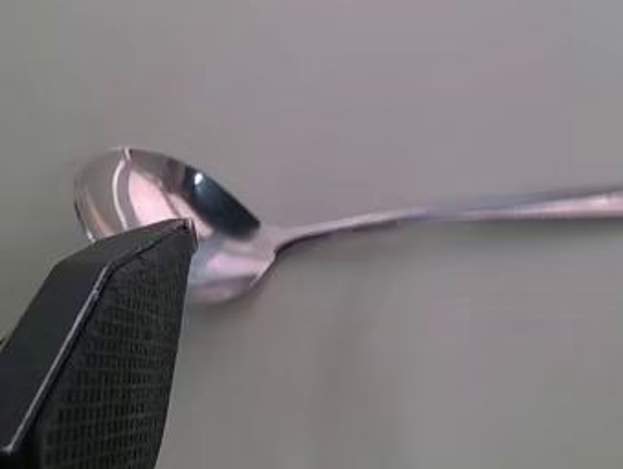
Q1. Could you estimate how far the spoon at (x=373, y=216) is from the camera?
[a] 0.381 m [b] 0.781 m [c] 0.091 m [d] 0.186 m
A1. d

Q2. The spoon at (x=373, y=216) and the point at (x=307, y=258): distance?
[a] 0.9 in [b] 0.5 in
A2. a

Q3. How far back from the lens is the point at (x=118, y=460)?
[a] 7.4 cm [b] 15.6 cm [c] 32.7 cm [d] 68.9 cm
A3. a

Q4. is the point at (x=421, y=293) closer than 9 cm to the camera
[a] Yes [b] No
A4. b

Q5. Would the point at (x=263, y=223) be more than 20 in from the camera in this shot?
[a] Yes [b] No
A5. b

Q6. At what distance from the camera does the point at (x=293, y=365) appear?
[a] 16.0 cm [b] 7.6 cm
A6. a

